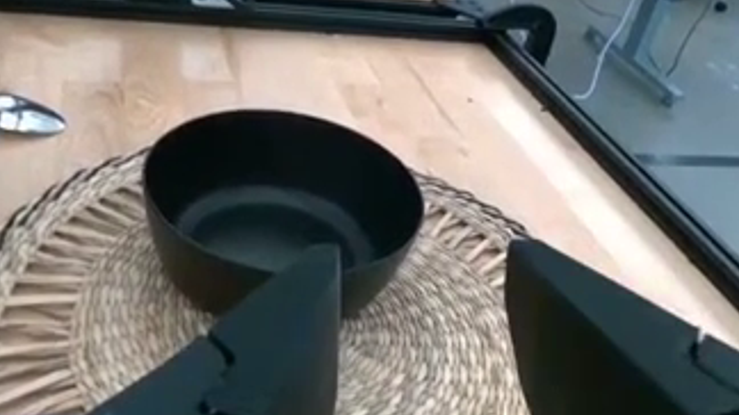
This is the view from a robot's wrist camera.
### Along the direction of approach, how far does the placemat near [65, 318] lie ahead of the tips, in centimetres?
Around 22.8 centimetres to go.

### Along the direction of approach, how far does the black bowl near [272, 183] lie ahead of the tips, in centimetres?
Around 35.9 centimetres to go.

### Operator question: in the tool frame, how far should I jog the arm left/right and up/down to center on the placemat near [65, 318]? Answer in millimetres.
Move 159 millimetres left and 163 millimetres down.

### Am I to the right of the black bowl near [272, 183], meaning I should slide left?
yes

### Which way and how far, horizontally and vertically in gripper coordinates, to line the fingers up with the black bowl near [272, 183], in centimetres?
Move 6.4 centimetres left and 14.4 centimetres down.

